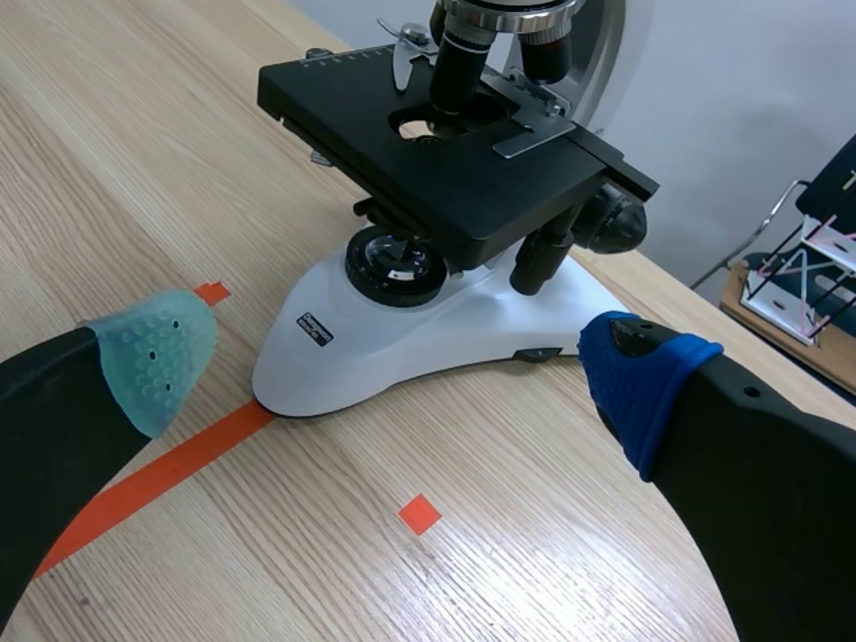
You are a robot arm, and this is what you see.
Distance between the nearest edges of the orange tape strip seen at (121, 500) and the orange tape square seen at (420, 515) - 9.8 centimeters
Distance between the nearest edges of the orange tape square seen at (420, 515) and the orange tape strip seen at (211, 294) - 19.7 centimeters
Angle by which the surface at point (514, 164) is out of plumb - 87 degrees
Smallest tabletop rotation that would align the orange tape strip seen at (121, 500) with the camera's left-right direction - 47 degrees
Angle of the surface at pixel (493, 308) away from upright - 48 degrees
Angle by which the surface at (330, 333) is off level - 24 degrees
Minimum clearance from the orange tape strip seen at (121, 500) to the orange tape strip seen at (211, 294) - 8.9 centimeters
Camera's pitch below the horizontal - 46 degrees
